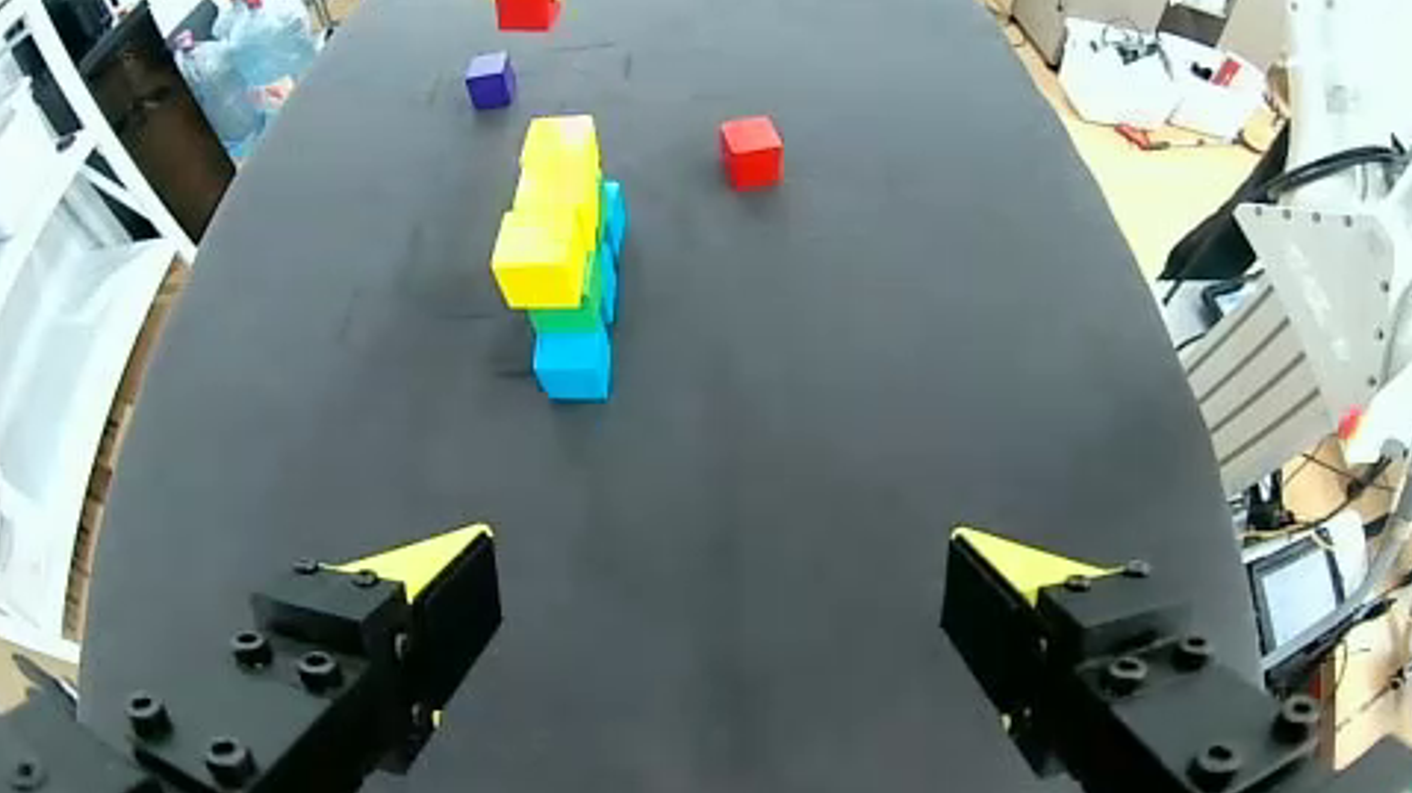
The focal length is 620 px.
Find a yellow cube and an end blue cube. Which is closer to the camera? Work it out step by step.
Yellow cube: at (535, 252), depth ≈ 23.8 cm
End blue cube: at (567, 358), depth ≈ 27.6 cm
Comparison: 23.8 < 27.6
Answer: yellow cube
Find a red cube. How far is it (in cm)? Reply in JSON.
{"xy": [753, 142], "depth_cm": 36.0}
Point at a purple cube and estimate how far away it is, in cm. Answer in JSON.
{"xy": [490, 75], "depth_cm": 41.0}
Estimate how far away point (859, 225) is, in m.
0.36
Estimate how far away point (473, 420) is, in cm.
29.0
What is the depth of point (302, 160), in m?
0.41
